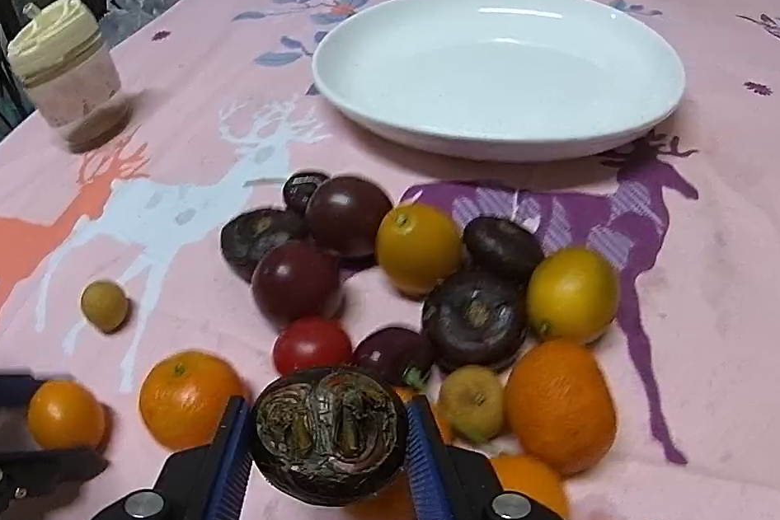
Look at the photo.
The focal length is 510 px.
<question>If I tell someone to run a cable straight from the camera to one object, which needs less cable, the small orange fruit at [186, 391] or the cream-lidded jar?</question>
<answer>the small orange fruit</answer>
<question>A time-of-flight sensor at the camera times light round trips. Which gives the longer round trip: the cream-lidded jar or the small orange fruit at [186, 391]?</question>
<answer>the cream-lidded jar</answer>
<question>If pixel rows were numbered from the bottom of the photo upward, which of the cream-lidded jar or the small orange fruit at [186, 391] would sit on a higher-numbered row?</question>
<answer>the cream-lidded jar</answer>
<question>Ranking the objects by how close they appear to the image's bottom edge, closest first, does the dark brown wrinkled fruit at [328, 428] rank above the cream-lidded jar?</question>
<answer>yes</answer>
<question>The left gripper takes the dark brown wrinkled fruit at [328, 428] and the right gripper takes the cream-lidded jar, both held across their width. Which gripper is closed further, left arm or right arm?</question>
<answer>left arm</answer>
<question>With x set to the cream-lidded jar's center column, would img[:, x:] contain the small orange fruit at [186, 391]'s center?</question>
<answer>yes</answer>
